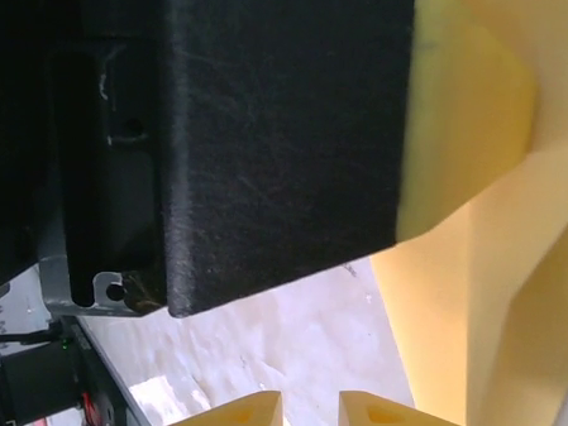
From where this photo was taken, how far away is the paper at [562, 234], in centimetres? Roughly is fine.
roughly 9 centimetres
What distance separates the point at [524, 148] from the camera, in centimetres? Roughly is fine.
roughly 9 centimetres
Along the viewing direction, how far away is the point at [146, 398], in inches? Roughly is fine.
roughly 13 inches
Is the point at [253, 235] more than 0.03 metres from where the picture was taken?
yes
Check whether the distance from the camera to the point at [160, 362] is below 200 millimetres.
no
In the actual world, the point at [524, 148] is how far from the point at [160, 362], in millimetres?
roughly 256 millimetres
